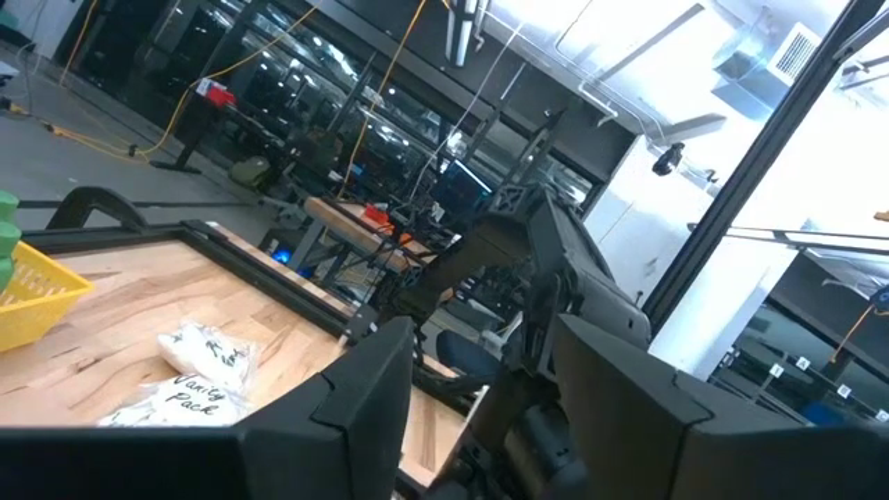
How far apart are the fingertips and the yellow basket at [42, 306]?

0.38 meters

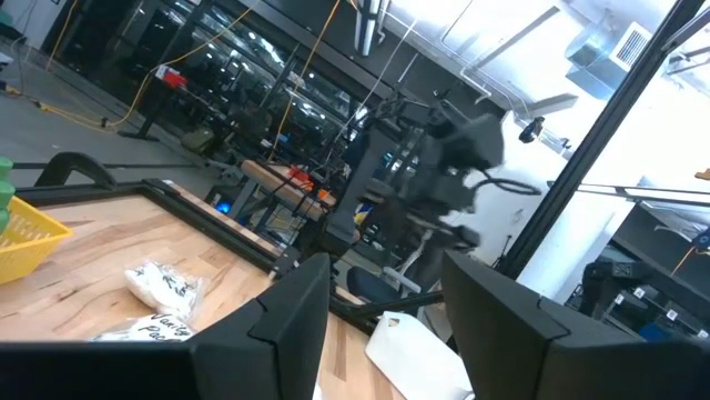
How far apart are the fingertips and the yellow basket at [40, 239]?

0.39 meters

